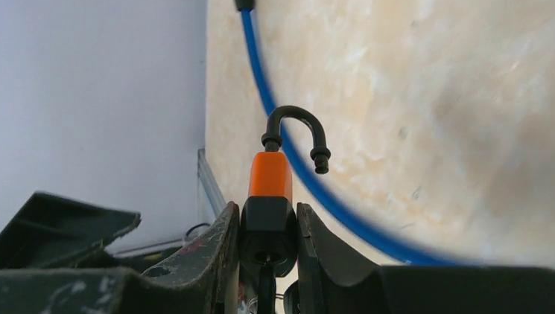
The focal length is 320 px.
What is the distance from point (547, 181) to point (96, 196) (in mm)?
787

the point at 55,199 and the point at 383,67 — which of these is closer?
the point at 383,67

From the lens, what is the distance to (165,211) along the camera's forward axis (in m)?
0.825

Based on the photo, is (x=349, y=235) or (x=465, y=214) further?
(x=349, y=235)

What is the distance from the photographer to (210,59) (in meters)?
0.581

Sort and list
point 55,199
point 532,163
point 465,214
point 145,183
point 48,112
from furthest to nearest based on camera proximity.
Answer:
point 145,183, point 48,112, point 55,199, point 465,214, point 532,163

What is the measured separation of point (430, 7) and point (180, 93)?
572 mm

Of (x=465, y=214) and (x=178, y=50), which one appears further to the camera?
(x=178, y=50)

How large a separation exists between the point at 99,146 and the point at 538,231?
2.336 ft

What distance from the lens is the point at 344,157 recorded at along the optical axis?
0.839 ft

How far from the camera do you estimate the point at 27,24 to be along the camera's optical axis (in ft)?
1.665

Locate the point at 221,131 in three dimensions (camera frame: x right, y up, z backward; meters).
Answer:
(-0.099, 0.045, -0.575)

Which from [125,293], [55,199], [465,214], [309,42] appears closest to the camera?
[125,293]

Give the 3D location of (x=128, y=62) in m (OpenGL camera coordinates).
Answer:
(-0.273, 0.173, -0.596)

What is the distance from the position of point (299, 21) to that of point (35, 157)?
1.965ft

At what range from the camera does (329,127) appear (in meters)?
0.269

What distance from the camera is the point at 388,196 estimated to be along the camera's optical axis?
0.712 ft

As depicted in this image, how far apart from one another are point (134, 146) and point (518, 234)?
0.690m

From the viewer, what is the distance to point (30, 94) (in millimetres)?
561

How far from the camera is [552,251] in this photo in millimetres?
132

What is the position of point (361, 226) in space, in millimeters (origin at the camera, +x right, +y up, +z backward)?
(63, -52, -239)

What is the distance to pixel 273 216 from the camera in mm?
118

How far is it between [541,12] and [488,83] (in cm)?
3.3
